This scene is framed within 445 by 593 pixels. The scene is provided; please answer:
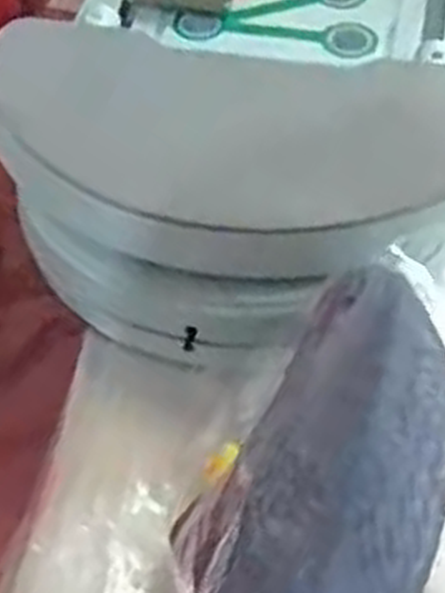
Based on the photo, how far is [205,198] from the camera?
59.1cm

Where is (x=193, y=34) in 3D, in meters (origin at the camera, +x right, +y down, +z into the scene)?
(-0.020, -0.184, 0.695)

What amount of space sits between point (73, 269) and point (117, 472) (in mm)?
121

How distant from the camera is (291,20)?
0.71 meters

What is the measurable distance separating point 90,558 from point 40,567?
27 mm

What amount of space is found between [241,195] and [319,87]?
0.251 ft

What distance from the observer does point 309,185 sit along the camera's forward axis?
1.925 feet

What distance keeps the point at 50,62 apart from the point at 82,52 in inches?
0.79

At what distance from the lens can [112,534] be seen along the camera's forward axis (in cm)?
53.1

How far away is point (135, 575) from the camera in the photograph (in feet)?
1.70

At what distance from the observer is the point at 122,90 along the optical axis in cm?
57.8

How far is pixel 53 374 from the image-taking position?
0.61 metres

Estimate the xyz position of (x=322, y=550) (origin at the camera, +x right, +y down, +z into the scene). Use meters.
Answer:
(0.042, 0.107, 0.435)

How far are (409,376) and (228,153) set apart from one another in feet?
0.58

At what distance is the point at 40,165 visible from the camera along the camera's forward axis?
23.11 inches

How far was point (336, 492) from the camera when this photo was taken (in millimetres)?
443

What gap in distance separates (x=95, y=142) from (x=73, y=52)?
0.180 feet

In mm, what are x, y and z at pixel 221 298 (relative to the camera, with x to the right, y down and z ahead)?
(-1, 1, 569)
